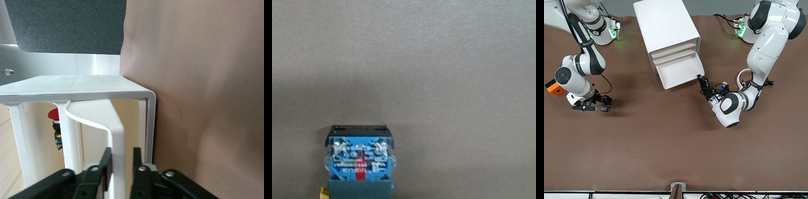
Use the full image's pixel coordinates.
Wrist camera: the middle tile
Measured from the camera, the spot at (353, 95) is 7.9 inches away.
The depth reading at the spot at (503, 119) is 8.3 inches.
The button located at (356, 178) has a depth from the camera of 7.0 inches.
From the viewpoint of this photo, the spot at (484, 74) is 8.1 inches away.
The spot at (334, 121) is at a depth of 8.0 inches.
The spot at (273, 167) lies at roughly 8.0 inches from the camera.
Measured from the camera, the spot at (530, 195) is 8.6 inches away.
